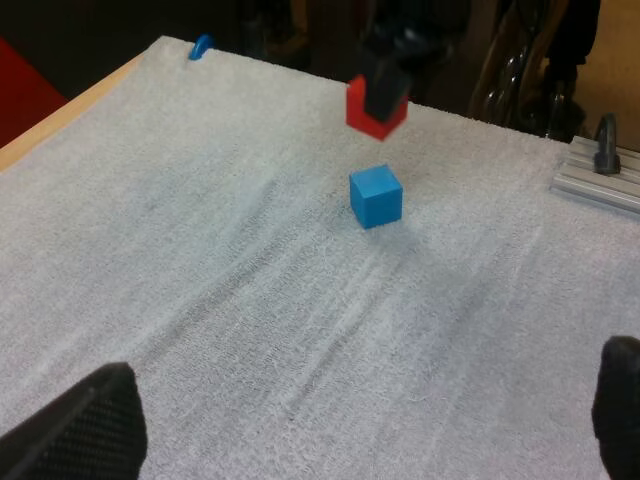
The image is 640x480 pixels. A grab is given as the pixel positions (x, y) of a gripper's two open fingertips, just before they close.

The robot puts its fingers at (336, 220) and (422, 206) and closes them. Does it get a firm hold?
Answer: Yes

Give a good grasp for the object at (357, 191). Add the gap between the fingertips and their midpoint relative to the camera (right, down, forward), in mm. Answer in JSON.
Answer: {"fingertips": [[345, 212], [404, 196]], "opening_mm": 63, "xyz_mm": [42, -46, 599]}

